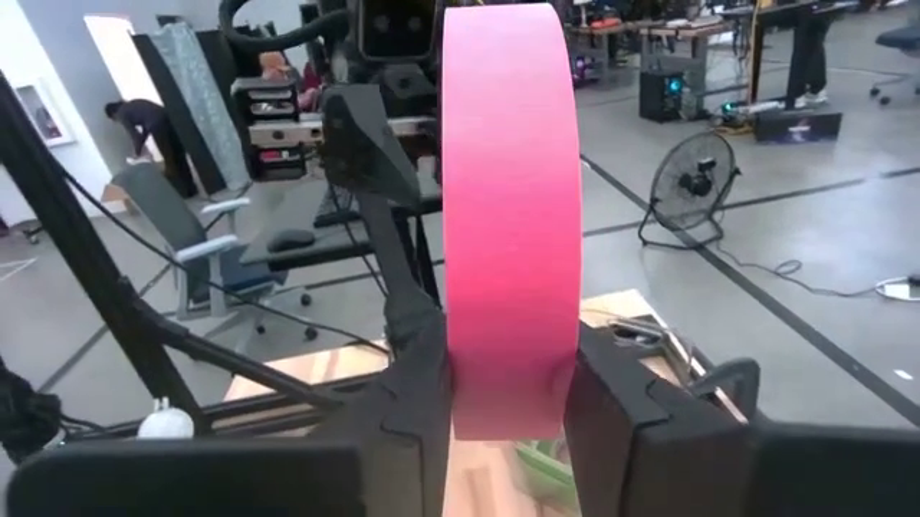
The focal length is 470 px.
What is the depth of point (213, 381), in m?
2.081
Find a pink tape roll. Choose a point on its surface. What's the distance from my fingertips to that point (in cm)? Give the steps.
Where the fingertips would meet: pixel (500, 341), depth ≈ 10.9 cm
Pink tape roll: pixel (509, 127), depth ≈ 8.4 cm
Forward = object depth − fingertip depth = 8.4 − 10.9 = -2.5 cm
Right of the fingertips ≈ -0.1 cm
Down from the fingertips ≈ -4.3 cm
Distance = √(forward² + right² + down²) = √((-2.5)² + (-0.1)² + (-4.3)²) = 5.0 cm
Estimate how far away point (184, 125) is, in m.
4.561
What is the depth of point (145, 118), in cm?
464.7
